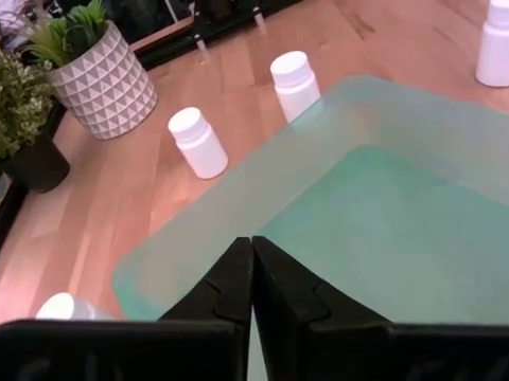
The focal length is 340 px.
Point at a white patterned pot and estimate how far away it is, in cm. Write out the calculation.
Location: (103, 85)
Endpoints: (81, 56), (140, 122)
Size in the image = √((140 − 81)² + (122 − 56)²) = 89 px
Real size ≈ 11.8 cm
Distance = focal length × real size / size in the image = 340 × 11.8 / 89 = 45.1 cm
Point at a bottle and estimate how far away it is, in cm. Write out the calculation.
Location: (197, 142)
Endpoints: (183, 151), (214, 134)
Size in the image = √((214 − 183)² + (151 − 134)²) = 35 px
Real size ≈ 3.6 cm
Distance = focal length × real size / size in the image = 340 × 3.6 / 35 = 35.0 cm
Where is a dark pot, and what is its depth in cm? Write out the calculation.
Location: (37, 167)
Endpoints: (18, 181), (60, 152)
Size in the image = √((60 − 18)² + (181 − 152)²) = 51 px
Real size ≈ 6.9 cm
Distance = focal length × real size / size in the image = 340 × 6.9 / 51 = 46.0 cm
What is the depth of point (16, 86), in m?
0.41
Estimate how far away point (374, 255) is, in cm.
24.4
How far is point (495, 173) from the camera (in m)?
0.22
